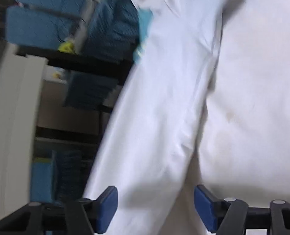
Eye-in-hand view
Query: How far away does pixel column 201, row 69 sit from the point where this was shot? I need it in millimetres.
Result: About 209 mm.
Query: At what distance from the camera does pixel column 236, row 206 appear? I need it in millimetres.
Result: Approximately 83 mm.
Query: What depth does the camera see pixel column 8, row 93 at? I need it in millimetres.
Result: The camera is 604 mm from pixel column 8, row 93.
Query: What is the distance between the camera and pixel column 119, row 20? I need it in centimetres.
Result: It's about 92.5 cm away.
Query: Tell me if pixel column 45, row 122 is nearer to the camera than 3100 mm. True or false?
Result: true
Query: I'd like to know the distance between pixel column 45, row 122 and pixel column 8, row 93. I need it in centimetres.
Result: Around 85.3 cm.
